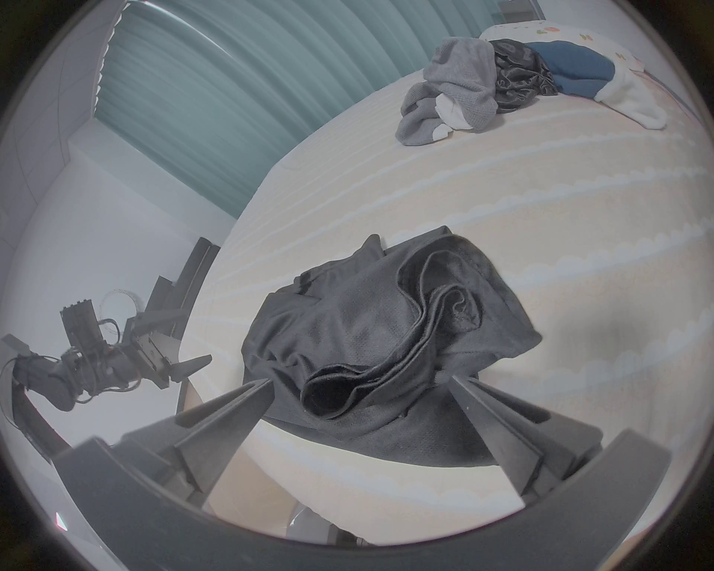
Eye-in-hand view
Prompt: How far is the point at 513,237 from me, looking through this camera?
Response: Approximately 13.3 centimetres.

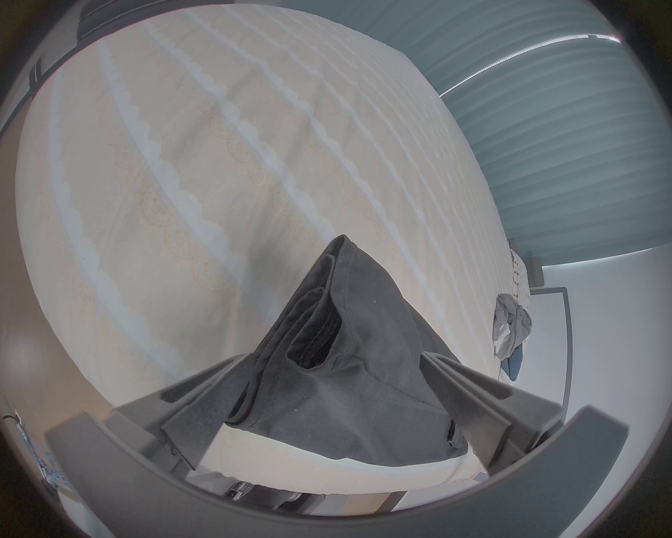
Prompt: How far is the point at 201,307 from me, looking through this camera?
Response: Approximately 9.8 centimetres.

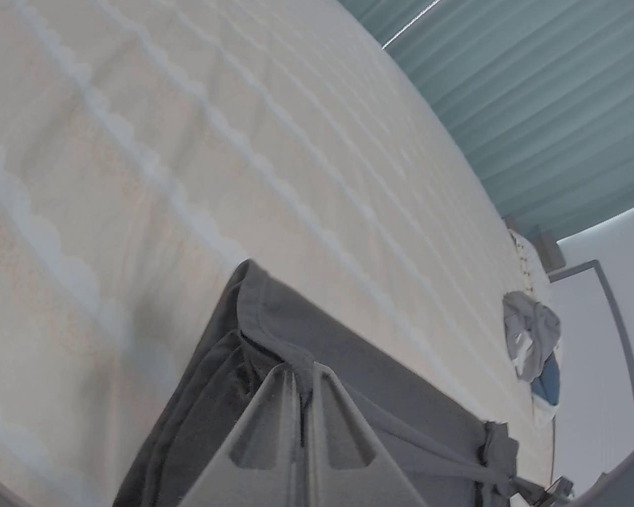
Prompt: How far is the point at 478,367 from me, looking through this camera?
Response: Approximately 36.9 centimetres.

